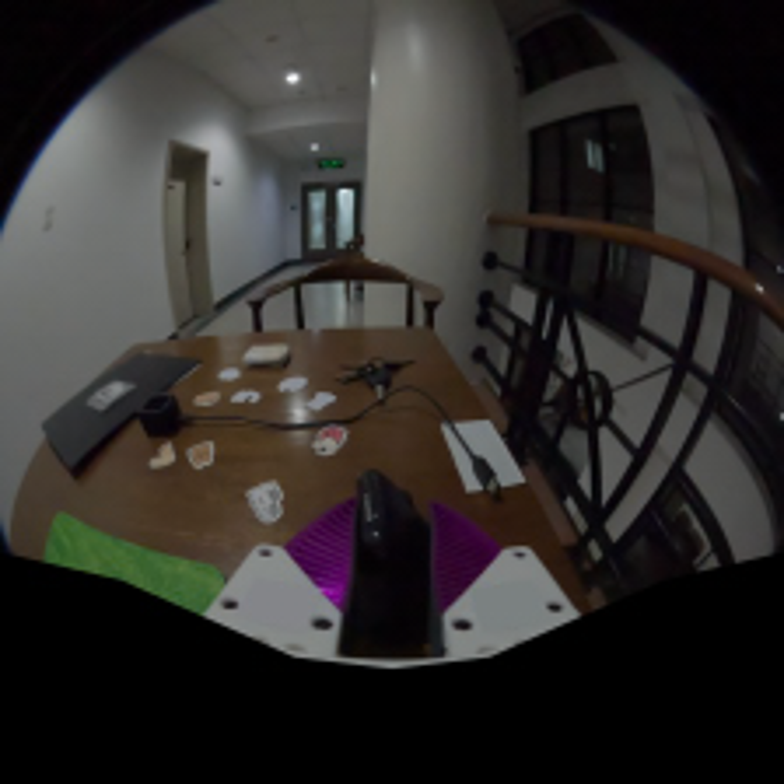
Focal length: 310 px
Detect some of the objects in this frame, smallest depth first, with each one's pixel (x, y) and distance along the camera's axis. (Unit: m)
sticker: [267, 498], 0.230 m
sticker: [162, 456], 0.251 m
sticker: [197, 456], 0.260 m
black power adapter: [159, 418], 0.268 m
sticker: [330, 439], 0.303 m
white paper: [481, 435], 0.316 m
sticker: [320, 400], 0.363 m
bunch of keys: [379, 372], 0.419 m
white box: [274, 355], 0.437 m
wooden chair: [355, 264], 1.110 m

